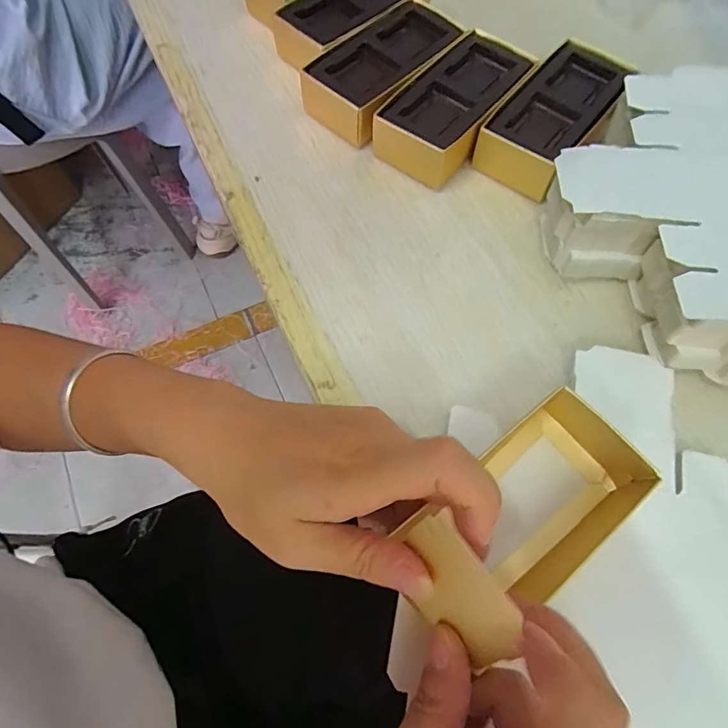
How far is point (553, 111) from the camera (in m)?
0.296
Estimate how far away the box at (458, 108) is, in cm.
31.7
